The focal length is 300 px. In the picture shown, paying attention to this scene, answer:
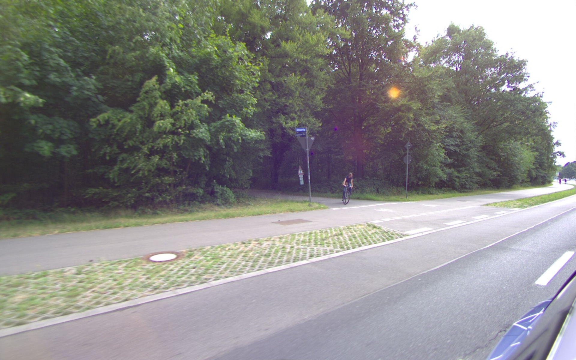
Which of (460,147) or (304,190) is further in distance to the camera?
(460,147)

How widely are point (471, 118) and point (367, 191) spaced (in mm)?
20775

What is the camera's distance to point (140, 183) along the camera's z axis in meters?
11.0

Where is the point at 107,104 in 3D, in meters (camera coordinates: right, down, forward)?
(-6.13, -2.40, 10.32)

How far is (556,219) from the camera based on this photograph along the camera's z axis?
10952 mm

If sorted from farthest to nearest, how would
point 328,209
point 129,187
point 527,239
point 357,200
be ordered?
point 357,200 > point 328,209 > point 129,187 > point 527,239

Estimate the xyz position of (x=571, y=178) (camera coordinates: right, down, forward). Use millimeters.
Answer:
(77037, 523, 79951)

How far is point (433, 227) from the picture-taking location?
9.17 metres

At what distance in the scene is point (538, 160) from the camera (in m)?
52.4

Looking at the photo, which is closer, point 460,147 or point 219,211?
point 219,211

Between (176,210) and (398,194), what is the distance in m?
16.3

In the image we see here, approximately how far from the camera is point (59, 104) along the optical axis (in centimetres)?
1014

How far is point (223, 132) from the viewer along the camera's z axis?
38.0 ft

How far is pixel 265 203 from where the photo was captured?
46.5ft

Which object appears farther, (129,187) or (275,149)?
(275,149)

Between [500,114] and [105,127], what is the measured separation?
1457 inches

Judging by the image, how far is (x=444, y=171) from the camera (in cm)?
2479

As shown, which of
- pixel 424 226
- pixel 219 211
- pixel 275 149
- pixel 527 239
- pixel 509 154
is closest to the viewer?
pixel 527 239

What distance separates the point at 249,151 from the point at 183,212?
4.99 metres

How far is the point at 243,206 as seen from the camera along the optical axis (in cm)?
1297

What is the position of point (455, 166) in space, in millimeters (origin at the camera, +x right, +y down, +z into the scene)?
(15119, -808, 26287)

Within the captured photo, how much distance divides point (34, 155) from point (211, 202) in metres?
5.97

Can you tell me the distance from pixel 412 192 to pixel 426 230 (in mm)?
14393
